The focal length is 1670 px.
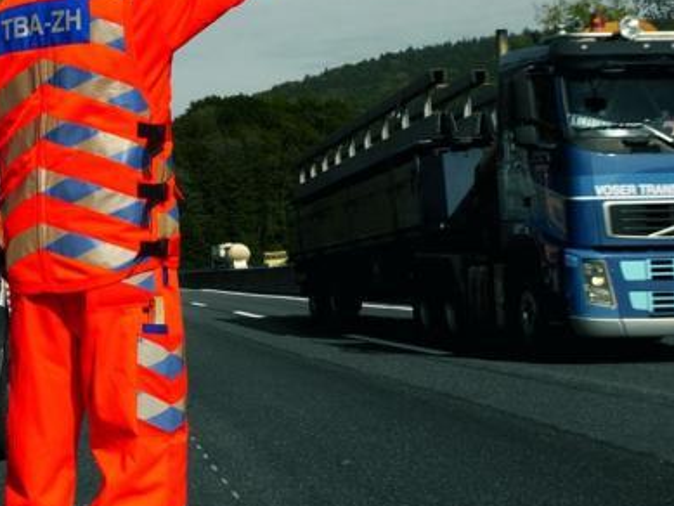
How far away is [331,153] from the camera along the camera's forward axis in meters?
25.0

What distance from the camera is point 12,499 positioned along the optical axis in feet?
12.6

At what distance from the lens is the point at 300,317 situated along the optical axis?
92.8 ft

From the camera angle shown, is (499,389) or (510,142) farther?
(510,142)

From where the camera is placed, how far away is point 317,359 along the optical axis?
16013mm

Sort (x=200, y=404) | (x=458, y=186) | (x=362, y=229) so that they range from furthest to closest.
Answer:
(x=362, y=229)
(x=458, y=186)
(x=200, y=404)

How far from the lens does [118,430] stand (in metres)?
3.74

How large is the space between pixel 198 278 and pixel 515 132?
168ft

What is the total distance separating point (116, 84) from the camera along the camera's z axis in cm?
380

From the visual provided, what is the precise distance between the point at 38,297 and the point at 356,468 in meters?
4.30

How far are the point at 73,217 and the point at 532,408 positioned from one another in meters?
7.31

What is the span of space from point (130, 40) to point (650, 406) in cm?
753

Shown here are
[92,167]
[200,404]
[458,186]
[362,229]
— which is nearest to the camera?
[92,167]

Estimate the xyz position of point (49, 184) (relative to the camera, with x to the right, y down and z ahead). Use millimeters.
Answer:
(-662, -156, 3808)

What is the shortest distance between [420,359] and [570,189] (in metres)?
2.33

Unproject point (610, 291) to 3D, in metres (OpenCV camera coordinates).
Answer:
(2.29, 0.32, 14.63)

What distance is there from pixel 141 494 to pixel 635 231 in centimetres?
1131

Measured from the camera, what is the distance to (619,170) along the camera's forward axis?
1464 cm

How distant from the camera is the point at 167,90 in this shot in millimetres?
3936

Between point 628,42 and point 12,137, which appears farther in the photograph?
point 628,42

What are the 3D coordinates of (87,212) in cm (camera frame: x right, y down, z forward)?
(-57, -9, 377)

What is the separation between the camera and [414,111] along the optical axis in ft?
65.4

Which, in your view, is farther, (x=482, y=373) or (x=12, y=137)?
(x=482, y=373)
